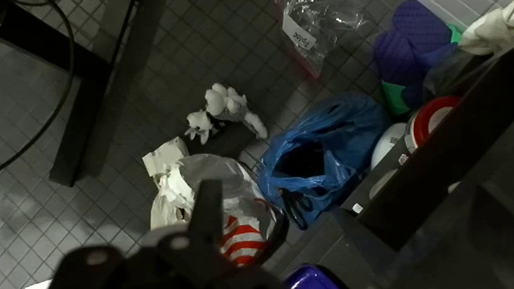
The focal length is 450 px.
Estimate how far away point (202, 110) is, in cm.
116.1
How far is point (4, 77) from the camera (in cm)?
124.7
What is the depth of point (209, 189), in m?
0.146
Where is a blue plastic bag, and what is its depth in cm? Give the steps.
Pixel: (317, 155)
Endpoints: (275, 204), (368, 96)
Size in the image = sqrt((368 - 275)^2 + (204 - 96)^2) = 143 px
Actual size ≈ 32.9 cm
Depth = focal length * actual size / size in the image = 450 * 32.9 / 143 = 103.5 cm
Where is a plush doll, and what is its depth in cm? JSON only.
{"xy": [227, 103], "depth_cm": 110.9}
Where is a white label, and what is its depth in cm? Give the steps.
Pixel: (298, 34)
Endpoints: (282, 21), (312, 47)
Size in the image = sqrt((312 - 282)^2 + (47 - 21)^2) = 40 px
Actual size ≈ 10.1 cm
Depth = focal length * actual size / size in the image = 450 * 10.1 / 40 = 113.6 cm
